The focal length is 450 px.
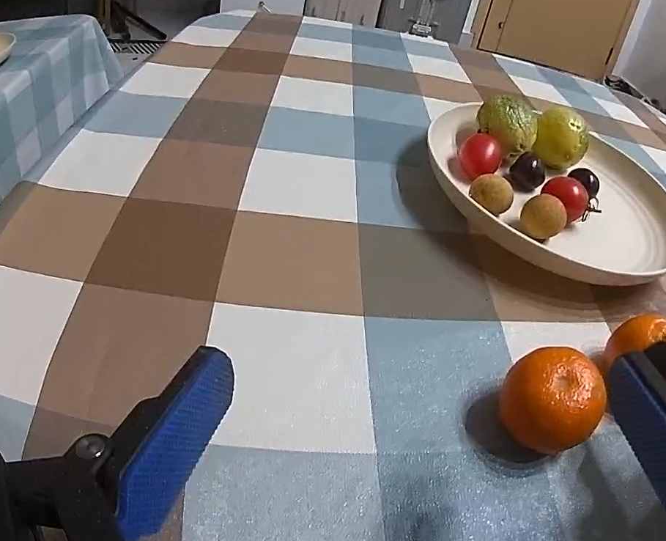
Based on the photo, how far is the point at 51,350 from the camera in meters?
0.177

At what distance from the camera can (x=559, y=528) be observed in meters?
0.146

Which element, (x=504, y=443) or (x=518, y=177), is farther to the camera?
(x=518, y=177)

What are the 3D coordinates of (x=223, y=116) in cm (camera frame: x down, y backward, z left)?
(-11.9, -34.1, 9.2)

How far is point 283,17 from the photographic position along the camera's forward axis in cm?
57.3

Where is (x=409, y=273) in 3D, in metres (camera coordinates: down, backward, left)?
(0.002, -0.245, -0.042)

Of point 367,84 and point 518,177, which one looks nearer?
point 518,177

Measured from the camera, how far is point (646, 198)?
0.318 m

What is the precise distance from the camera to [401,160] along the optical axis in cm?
32.8

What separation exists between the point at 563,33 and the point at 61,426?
3.010m

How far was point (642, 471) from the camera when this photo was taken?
0.162 meters

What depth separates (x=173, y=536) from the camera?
0.443 feet

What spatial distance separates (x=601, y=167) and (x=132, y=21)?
2.385 metres

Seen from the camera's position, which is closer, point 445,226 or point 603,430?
point 603,430

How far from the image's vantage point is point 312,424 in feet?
0.580

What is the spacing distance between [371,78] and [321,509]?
1.349ft

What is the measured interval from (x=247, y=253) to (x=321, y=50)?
1.144 feet
